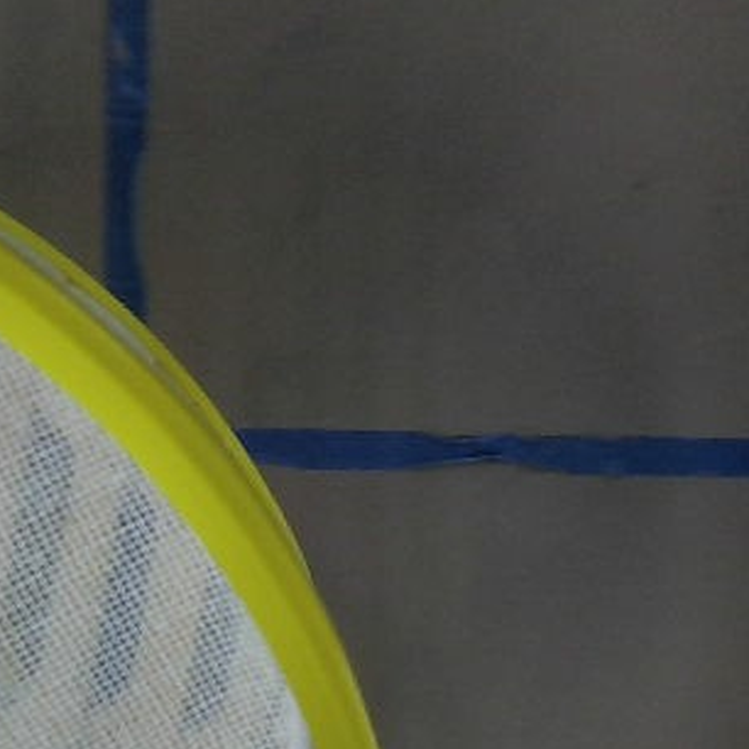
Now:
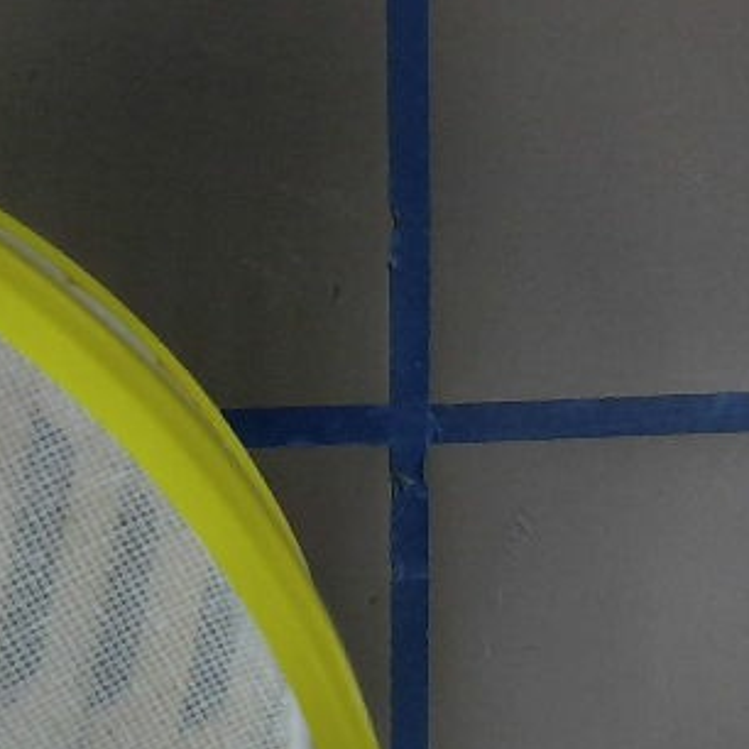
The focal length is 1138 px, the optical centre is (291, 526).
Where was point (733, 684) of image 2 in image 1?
out of view
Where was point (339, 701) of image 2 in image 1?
moved
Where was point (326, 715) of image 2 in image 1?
moved
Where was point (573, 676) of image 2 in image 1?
out of view
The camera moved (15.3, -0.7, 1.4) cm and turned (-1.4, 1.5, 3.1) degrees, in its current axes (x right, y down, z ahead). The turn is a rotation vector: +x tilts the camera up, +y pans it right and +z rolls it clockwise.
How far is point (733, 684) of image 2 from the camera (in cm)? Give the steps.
In image 1: out of view, so can't triangulate
Depth ≈ 29.4 cm
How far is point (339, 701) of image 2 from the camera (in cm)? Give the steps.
In image 1: it moved, so can't triangulate
Depth ≈ 14.1 cm
